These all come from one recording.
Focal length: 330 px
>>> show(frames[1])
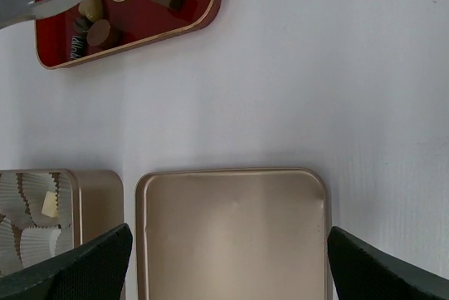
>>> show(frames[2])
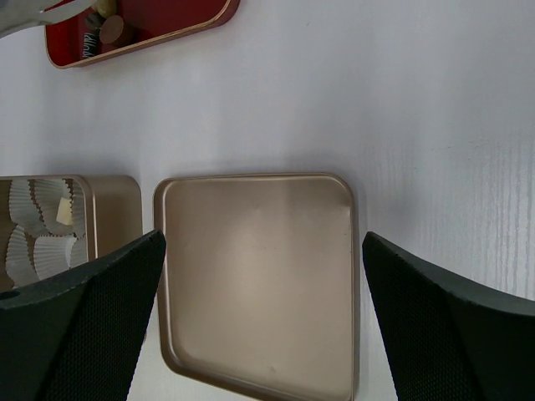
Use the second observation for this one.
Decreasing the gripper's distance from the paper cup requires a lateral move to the left.
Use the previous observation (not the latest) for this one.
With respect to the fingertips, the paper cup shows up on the left side of the frame.
